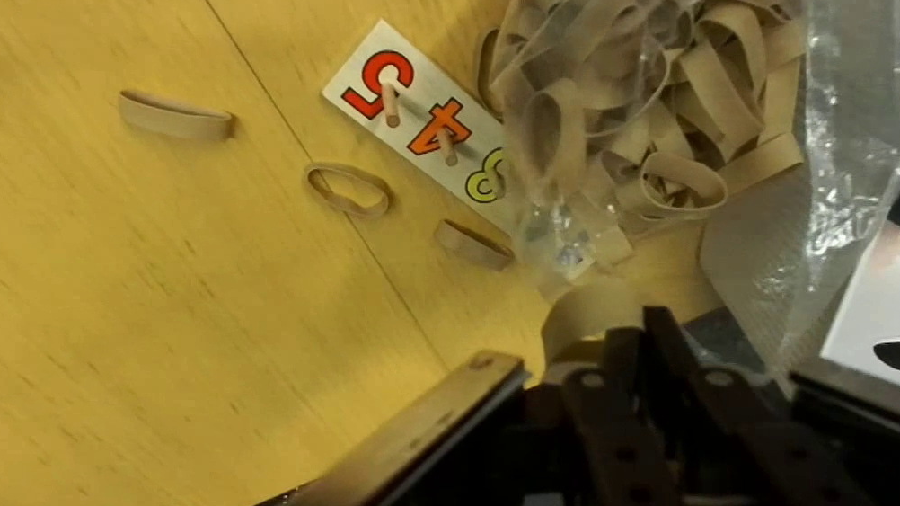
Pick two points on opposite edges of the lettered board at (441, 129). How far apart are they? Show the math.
True size ≈ 5.2 cm
Edges: (414, 164), (469, 96)
Apparent size = √((469 - 414)² + (164 - 96)²) = 87 px
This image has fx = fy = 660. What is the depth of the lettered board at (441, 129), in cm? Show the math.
Distance from the camera = focal length · true size / apparent size = 660 · 5.2 / 87 = 39.4 cm
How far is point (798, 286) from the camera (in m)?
0.350
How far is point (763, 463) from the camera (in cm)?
9.9
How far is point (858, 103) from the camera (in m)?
0.299
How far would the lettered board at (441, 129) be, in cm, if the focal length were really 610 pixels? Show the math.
Distance from the camera = focal length · true size / apparent size = 610 · 5.2 / 87 = 36.5 cm
